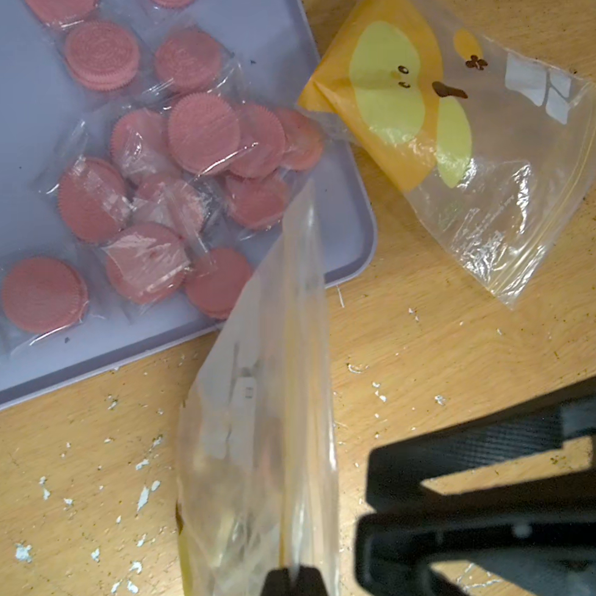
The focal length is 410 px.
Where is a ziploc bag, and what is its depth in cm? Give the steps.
Position in the image: (484, 130)
Endpoints: (330, 45), (576, 209)
Apparent size = √((576 − 330)² + (209 − 45)²) = 296 px
Actual size ≈ 19.7 cm
Distance from the camera = focal length × actual size ÷ apparent size = 410 × 19.7 ÷ 296 = 27.3 cm
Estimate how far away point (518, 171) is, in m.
0.273
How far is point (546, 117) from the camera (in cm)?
27.8
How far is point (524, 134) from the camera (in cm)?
27.1
